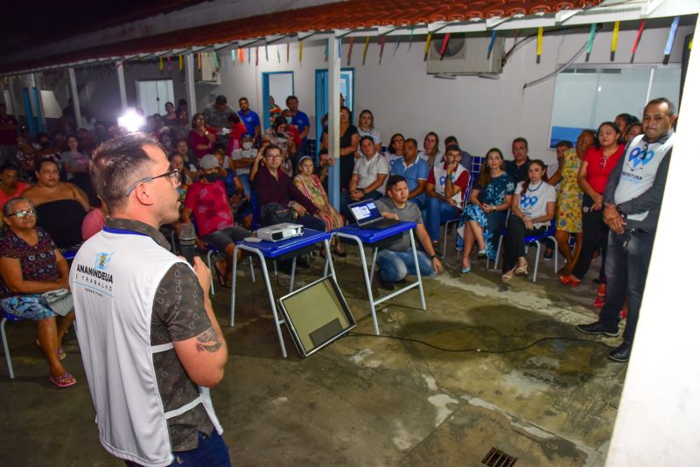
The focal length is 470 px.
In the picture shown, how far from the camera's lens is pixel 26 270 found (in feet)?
10.7

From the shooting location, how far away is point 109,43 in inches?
502

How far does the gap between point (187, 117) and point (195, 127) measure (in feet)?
9.65

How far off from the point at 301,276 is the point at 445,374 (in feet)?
7.73

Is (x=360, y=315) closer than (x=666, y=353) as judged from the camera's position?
No

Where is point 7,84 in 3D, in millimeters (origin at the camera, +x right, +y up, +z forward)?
(-13564, 5907, 18531)

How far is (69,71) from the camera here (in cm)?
1157

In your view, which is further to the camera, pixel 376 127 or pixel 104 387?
pixel 376 127

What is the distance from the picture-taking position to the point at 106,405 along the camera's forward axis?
150 cm

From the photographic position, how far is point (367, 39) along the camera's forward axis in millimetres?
5762

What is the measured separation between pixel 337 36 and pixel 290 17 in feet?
4.84

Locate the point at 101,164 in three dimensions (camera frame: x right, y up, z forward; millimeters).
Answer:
(-742, 205, 1396)

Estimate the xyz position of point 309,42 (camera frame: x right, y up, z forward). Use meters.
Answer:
(-0.79, 3.71, 9.07)

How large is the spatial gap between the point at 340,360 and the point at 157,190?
2539 mm

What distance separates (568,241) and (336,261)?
2726mm

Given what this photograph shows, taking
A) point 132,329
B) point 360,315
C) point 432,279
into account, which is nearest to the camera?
point 132,329

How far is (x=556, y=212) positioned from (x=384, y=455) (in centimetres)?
374

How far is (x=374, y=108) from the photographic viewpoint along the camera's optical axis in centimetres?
841

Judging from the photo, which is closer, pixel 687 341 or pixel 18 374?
pixel 687 341

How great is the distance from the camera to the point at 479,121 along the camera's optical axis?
7.00 meters

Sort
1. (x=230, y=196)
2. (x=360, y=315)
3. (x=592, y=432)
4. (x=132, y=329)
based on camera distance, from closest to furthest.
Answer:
(x=132, y=329), (x=592, y=432), (x=360, y=315), (x=230, y=196)

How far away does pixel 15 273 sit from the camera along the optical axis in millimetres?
3197

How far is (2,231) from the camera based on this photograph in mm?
3211
